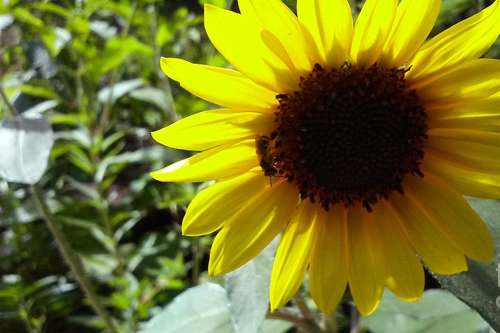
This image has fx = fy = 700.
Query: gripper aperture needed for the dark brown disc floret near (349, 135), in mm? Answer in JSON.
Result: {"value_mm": 42}
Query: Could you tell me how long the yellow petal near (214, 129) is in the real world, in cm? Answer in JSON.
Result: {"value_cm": 3}
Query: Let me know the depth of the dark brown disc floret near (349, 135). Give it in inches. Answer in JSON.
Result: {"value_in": 8}
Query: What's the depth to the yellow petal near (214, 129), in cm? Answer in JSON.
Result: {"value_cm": 17}
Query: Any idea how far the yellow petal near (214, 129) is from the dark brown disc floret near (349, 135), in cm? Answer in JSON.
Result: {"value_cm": 4}
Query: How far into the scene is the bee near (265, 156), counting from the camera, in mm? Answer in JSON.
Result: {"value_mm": 180}
